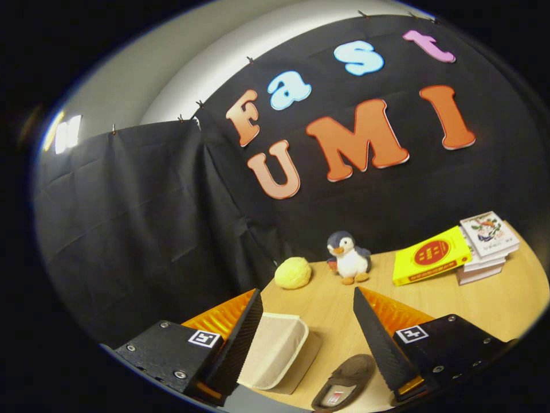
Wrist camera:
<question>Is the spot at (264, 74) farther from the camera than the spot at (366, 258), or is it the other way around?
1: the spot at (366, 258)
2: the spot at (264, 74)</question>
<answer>2</answer>
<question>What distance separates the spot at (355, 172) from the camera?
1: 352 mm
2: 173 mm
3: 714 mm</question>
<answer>3</answer>
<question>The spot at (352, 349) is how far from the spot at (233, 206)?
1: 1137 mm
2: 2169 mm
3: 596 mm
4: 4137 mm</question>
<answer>1</answer>
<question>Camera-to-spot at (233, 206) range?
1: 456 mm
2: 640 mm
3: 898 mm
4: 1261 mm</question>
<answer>4</answer>
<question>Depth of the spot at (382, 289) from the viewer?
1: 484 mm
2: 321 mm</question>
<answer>1</answer>
